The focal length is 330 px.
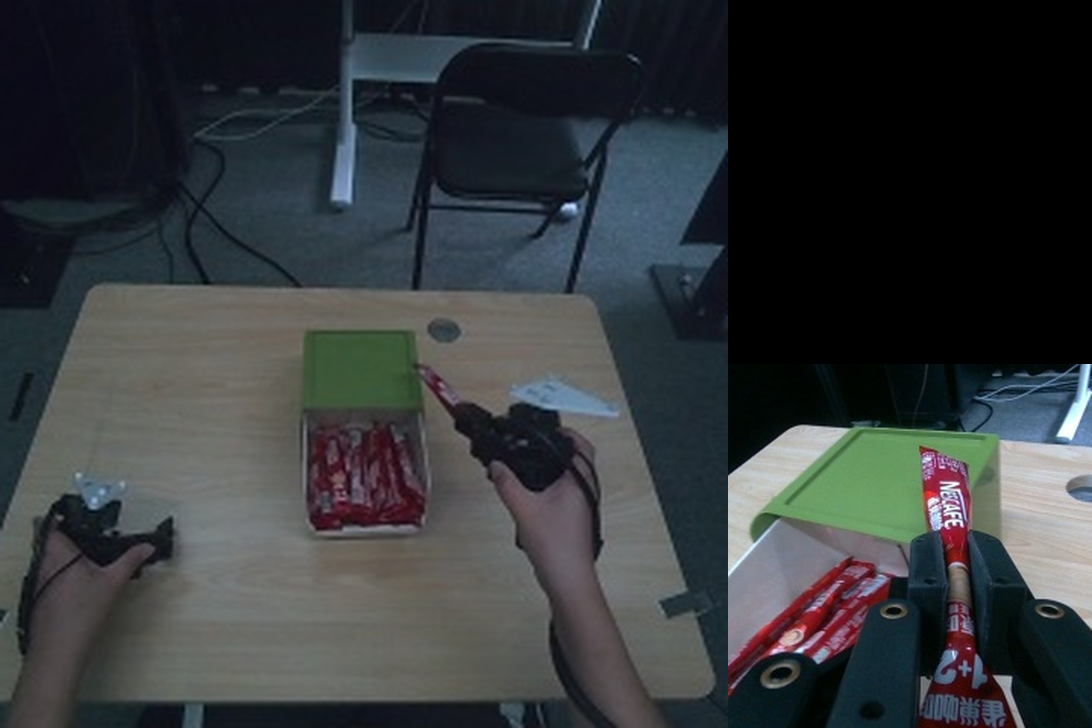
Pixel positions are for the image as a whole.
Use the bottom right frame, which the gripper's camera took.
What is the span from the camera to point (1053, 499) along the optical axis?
0.365 meters

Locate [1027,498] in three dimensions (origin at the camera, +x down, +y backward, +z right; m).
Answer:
(-0.055, -0.377, 0.136)

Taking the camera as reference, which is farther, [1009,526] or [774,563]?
[1009,526]

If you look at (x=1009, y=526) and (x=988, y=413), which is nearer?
(x=1009, y=526)

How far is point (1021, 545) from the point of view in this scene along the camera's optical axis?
33.1 centimetres

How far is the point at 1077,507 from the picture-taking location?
13.79 inches

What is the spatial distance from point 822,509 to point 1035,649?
0.190 meters

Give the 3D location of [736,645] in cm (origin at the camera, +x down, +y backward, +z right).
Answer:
(6.8, -22.7, -11.9)

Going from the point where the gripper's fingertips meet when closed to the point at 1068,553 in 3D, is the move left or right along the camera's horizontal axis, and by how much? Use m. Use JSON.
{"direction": "right", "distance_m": 0.140}

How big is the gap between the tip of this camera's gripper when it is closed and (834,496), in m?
0.147

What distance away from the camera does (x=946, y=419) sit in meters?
1.623

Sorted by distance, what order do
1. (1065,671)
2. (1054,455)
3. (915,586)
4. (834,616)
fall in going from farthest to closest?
(1054,455), (834,616), (915,586), (1065,671)

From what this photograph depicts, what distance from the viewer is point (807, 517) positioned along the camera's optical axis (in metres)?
0.219

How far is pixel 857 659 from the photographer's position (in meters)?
0.059

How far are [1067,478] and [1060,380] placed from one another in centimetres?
175.6

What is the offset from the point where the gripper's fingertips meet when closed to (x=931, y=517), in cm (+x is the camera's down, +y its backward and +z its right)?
(-2.0, -2.1, -0.3)

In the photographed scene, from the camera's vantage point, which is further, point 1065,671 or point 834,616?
point 834,616

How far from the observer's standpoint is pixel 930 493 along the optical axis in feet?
0.489

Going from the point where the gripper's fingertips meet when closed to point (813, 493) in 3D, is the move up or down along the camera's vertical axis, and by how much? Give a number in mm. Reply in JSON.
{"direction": "up", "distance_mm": 47}

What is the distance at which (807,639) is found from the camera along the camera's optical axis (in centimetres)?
22.6

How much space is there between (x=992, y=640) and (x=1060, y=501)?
1.074 feet

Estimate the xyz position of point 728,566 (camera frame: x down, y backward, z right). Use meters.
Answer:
(0.025, -0.401, -0.218)

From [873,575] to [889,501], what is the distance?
0.093 m

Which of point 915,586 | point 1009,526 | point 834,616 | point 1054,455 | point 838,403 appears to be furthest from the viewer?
point 838,403

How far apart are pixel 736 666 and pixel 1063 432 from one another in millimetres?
1576

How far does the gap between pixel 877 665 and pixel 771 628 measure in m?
0.204

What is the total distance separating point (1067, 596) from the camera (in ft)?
0.919
